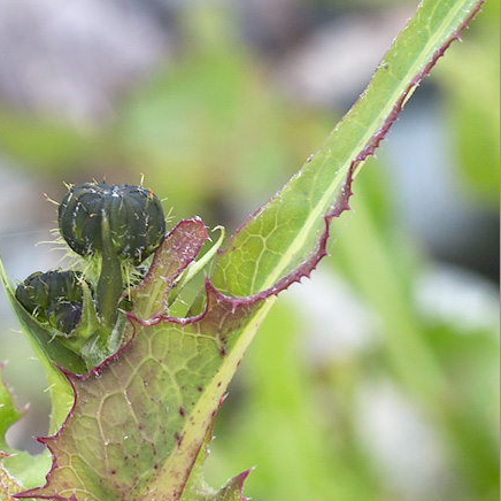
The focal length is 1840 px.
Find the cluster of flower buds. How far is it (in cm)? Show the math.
Pixel: (102, 264)
Opposite edges: (63, 359), (132, 186)
Size in the image = √((132 − 63)² + (359 − 186)²) = 186 px
Actual size ≈ 1.5 cm
Distance from the camera = focal length × actual size ÷ size in the image = 1840 × 1.5 ÷ 186 = 14.8 cm
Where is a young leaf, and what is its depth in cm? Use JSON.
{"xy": [145, 424], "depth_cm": 15.2}
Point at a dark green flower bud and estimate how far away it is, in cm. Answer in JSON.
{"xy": [121, 220], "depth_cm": 15.0}
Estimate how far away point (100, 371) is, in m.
0.150
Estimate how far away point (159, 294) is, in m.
0.153
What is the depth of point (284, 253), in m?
0.155
